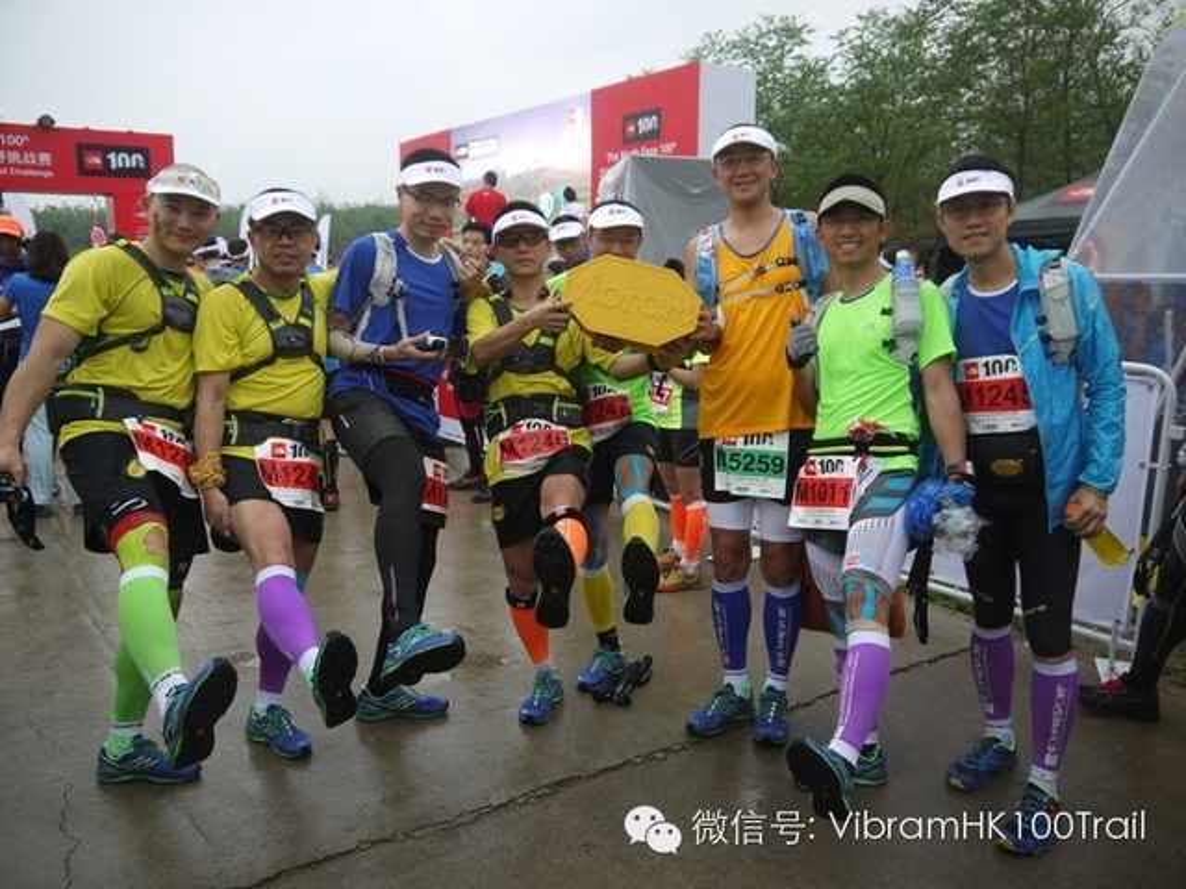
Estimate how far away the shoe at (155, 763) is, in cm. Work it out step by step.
Opposite edges: (96, 765), (201, 766)
Actual span parallel to the image plane ≈ 30.8 cm
Span in pixels = √((201 − 96)² + (766 − 765)²) = 105 px
Focal length ≈ 960 px
Distance from the camera = focal length × actual span ÷ span in pixels = 960 × 30.8 ÷ 105 = 281.6 cm
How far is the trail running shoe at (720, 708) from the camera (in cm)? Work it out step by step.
Opposite edges: (686, 727), (753, 697)
Actual span parallel to the image plane ≈ 24.2 cm
Span in pixels = √((753 − 686)² + (727 − 697)²) = 73 px
Distance from the camera = focal length × actual span ÷ span in pixels = 960 × 24.2 ÷ 73 = 318.2 cm
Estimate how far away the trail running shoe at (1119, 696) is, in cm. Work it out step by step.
Opposite edges: (1079, 692), (1159, 703)
Actual span parallel to the image plane ≈ 27.2 cm
Span in pixels = √((1159 − 1079)² + (703 − 692)²) = 81 px
Distance from the camera = focal length × actual span ÷ span in pixels = 960 × 27.2 ÷ 81 = 322.4 cm
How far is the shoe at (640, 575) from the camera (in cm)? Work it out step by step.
Opposite edges: (640, 538), (640, 625)
Actual span parallel to the image plane ≈ 23.9 cm
Span in pixels = 625 − 538 = 87 px
Distance from the camera = focal length × actual span ÷ span in pixels = 960 × 23.9 ÷ 87 = 263.7 cm
